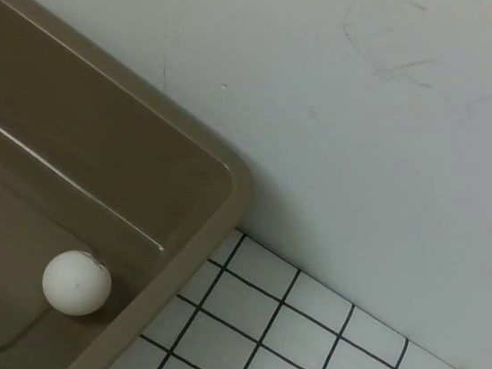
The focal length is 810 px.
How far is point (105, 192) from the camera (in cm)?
55.6
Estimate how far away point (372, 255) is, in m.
0.557
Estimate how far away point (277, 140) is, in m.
0.519
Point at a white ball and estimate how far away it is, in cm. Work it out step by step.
Pixel: (78, 280)
Edges: (42, 283), (110, 283)
Span in pixels = 110 - 42 = 68 px
Real span: about 3.9 cm
Depth = focal length * real span / span in pixels = 810 * 3.9 / 68 = 46.5 cm
